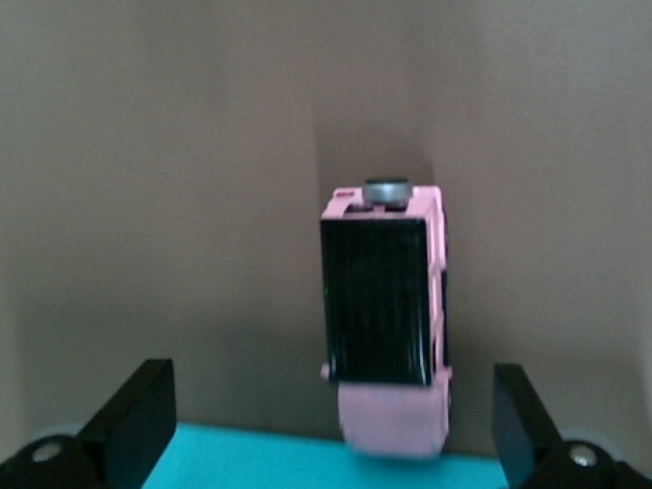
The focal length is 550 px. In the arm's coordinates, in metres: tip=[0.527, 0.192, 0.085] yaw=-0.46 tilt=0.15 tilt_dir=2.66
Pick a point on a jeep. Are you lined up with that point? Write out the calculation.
Jeep: pixel (385, 315)
Going straight down, the gripper lands at: (351, 344)
Error right in the picture ≈ 0.012 m
Error up in the picture ≈ 0.012 m
Picture right, in the arm's axes = (cos(yaw), sin(yaw)) = (cos(-0.46), sin(-0.46)) = (0.896, -0.444)
Picture up, in the arm's axes = (-sin(yaw), cos(yaw)) = (0.444, 0.896)
Move = error right × picture right + error up × picture up = 0.012 × (0.896, -0.444) + 0.012 × (0.444, 0.896) = (0.016, 0.005) m
New position = tip + move = (0.527, 0.192) + (0.016, 0.005) = (0.543, 0.197) m
Distance to move = √(0.016² + 0.005²) = 0.017 m
Lined up (within 0.02 m)? 0.017 < 0.02, so yes
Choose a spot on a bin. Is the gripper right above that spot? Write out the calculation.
Bin: pixel (271, 471)
Going straight down, the gripper lands at: (351, 344)
Error right in the picture ≈ -0.042 m
Error up in the picture ≈ -0.071 m
Picture right, in the arm's axes = (cos(yaw), sin(yaw)) = (cos(-0.46), sin(-0.46)) = (0.896, -0.444)
Picture up, in the arm's axes = (-sin(yaw), cos(yaw)) = (0.444, 0.896)
Move = error right × picture right + error up × picture up = -0.042 × (0.896, -0.444) + (-0.071) × (0.444, 0.896) = (-0.069, -0.045) m
New position = tip + move = (0.527, 0.192) + (-0.069, -0.045) = (0.458, 0.147) m
Distance to move = √((-0.069)² + (-0.045)²) = 0.082 m
Lined up (within 0.02 m)? 0.082 ≥ 0.02, so no
